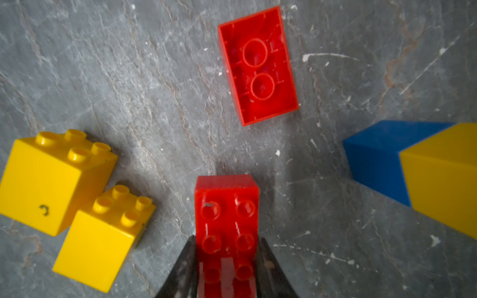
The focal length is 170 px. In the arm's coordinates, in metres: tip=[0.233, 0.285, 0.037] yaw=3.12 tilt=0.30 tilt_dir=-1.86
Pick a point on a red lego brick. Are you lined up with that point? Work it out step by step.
Red lego brick: pixel (226, 206)
Where the gripper would land: (230, 244)
Gap right in the image ≈ -0.004 m
Gap up in the image ≈ 0.028 m
Image right, in the arm's axes = (cos(yaw), sin(yaw)) = (cos(3.12), sin(3.12)) = (-1.000, 0.022)
Image up, in the arm's axes = (-sin(yaw), cos(yaw)) = (-0.022, -1.000)
Move = gap right * image right + gap up * image up = -0.004 * (-1.000, 0.022) + 0.028 * (-0.022, -1.000) = (0.003, -0.028) m
New position = tip + move = (0.233, 0.285) + (0.003, -0.028) = (0.236, 0.257) m
Distance to move = sqrt(0.003^2 + (-0.028)^2) = 0.028 m
Lined up (within 0.02 m)? 0.028 >= 0.02, so no
